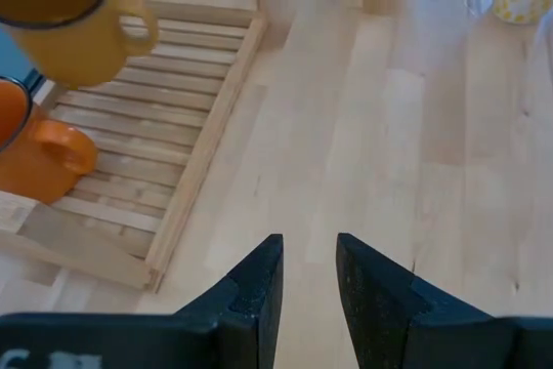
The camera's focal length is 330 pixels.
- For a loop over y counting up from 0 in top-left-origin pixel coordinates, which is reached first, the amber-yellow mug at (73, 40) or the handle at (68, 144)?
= the amber-yellow mug
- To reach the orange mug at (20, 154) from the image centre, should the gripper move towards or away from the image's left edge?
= towards
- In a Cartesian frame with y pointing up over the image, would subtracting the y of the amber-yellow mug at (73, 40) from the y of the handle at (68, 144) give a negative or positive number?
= negative
